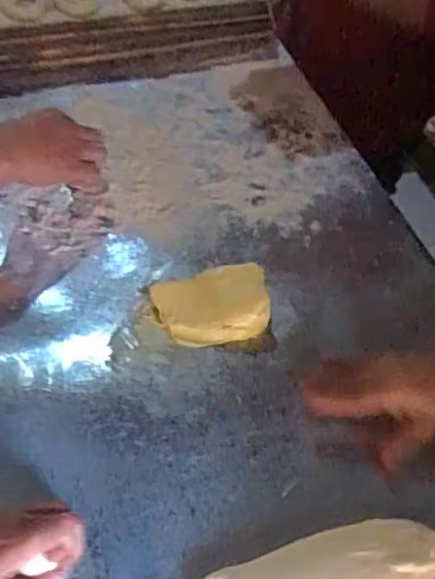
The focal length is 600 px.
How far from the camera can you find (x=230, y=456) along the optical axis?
56.1 cm

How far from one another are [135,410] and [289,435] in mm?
155

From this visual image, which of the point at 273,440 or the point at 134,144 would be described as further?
the point at 134,144

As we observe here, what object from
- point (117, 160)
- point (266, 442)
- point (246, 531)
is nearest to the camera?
point (246, 531)

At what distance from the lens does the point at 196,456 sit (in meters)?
0.560

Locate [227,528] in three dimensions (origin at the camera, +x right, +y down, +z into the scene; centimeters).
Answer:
(1.0, 21.8, 52.0)

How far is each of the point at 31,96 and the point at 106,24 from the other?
16.7 cm

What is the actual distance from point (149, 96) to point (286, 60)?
0.255m

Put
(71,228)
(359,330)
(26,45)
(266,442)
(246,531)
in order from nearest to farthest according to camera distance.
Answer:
(246,531) < (266,442) < (359,330) < (71,228) < (26,45)

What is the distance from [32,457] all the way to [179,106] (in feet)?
1.906

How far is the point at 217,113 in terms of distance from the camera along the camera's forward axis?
908 millimetres

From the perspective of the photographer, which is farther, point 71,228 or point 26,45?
point 26,45

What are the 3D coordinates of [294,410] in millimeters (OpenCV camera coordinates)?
(78, 123, 587)

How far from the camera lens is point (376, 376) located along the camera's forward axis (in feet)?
1.987

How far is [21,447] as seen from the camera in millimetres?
545

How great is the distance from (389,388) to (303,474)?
0.412 ft

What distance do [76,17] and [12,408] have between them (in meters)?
0.651

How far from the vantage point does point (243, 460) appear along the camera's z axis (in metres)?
0.560

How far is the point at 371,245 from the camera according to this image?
0.749 meters

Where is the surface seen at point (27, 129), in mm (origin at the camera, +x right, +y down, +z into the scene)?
(-227, -188, 744)

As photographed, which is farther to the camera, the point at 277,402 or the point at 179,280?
the point at 179,280

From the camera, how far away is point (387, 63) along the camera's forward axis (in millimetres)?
1145

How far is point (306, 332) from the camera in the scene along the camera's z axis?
26.11 inches
